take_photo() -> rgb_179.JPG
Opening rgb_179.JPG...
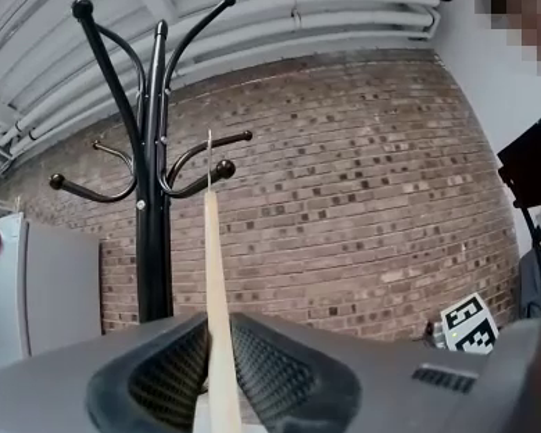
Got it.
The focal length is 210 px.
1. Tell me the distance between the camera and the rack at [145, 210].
Looks like 24.6 cm.
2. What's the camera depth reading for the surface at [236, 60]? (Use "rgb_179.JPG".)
Approximately 127.4 cm.
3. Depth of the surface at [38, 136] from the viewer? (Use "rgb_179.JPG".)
About 114.3 cm from the camera.
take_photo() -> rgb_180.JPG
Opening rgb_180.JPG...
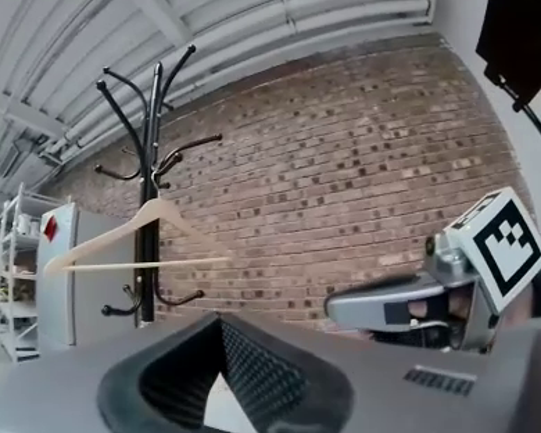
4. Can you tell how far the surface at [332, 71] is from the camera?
It's about 136.0 cm away.
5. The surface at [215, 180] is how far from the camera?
I'd estimate 139.4 cm.
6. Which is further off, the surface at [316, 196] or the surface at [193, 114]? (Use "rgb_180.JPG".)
The farther one is the surface at [193, 114].
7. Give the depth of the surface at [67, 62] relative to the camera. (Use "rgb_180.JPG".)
Estimated at 108.0 cm.
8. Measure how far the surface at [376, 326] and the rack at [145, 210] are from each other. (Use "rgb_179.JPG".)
I'd say 115.8 cm.
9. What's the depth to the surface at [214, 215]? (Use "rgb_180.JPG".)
The depth is 133.1 cm.
